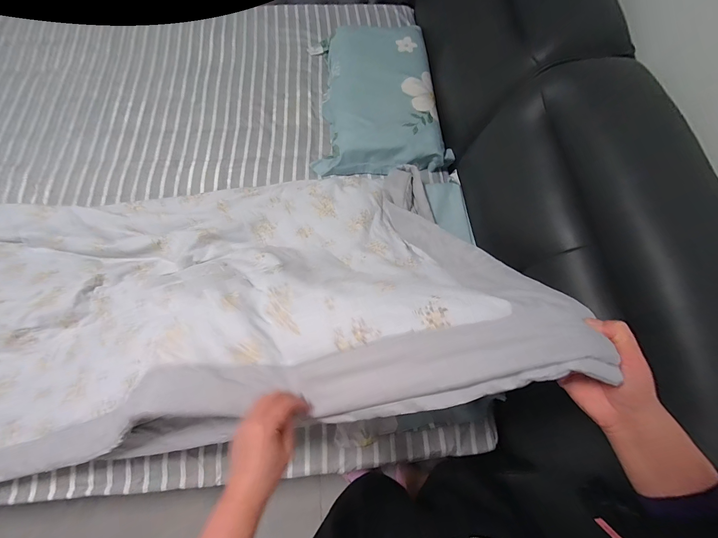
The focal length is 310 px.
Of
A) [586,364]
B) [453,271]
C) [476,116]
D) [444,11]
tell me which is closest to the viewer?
[586,364]

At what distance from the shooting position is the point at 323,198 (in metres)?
0.944

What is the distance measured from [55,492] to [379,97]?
144.7 centimetres

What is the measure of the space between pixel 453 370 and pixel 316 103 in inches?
45.31

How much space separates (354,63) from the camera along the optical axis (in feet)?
3.696

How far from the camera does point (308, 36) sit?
1321 mm

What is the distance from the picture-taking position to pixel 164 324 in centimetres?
50.7

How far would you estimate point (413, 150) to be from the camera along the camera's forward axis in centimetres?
99.5

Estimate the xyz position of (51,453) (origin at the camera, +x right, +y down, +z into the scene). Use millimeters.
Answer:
(-650, 391, 659)

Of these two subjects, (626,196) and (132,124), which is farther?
(132,124)

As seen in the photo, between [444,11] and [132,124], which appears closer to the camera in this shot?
[132,124]

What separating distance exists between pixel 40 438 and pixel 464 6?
1.840 m

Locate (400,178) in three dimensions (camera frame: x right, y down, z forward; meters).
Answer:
(0.125, -0.273, 0.940)

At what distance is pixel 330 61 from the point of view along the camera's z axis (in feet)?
3.975

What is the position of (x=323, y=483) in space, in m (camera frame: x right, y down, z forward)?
(-0.137, 0.826, 1.202)

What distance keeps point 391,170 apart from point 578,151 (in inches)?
19.84

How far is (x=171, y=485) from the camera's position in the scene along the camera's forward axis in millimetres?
763

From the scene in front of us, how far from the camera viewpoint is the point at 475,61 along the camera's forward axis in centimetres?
107.6

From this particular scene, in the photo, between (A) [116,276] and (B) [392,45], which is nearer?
(A) [116,276]

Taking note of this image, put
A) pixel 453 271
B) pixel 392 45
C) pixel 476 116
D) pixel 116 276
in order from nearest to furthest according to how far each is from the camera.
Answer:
pixel 453 271 → pixel 116 276 → pixel 476 116 → pixel 392 45

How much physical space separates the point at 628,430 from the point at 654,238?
448 mm

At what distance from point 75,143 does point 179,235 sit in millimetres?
593

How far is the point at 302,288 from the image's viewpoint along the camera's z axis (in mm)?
484
